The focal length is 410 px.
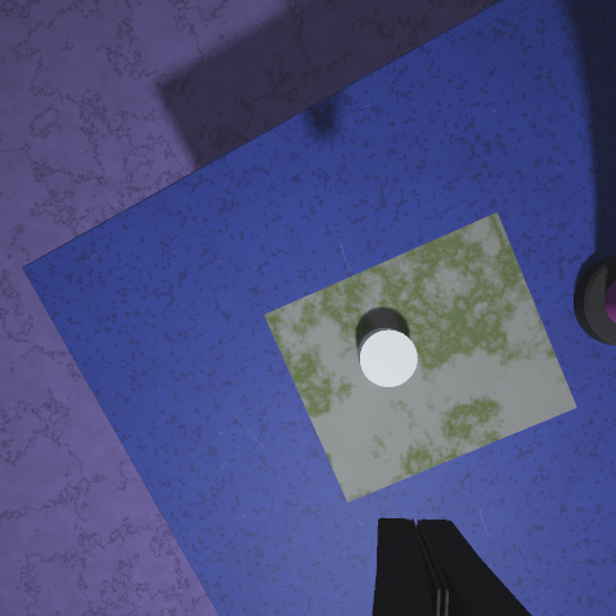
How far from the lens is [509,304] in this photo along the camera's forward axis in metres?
0.40

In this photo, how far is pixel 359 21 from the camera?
4.260 feet

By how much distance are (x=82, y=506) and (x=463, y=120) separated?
63.00 inches

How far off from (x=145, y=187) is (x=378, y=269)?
1.17 metres

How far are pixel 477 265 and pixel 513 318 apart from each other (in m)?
0.07

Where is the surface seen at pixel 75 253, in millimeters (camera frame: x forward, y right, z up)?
(427, -237, 54)

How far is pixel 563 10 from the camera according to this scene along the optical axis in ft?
1.29

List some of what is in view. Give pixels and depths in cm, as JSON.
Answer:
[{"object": "cap", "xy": [387, 356], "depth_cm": 38.0}]

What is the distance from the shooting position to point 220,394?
1.384 feet

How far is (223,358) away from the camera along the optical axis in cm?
42.1

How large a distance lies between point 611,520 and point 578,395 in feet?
0.45

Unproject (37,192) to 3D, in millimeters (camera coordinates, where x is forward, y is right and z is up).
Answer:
(1373, -874, 372)

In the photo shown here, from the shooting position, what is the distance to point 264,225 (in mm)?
415

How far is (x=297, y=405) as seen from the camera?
0.42 metres

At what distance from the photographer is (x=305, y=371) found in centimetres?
41.6
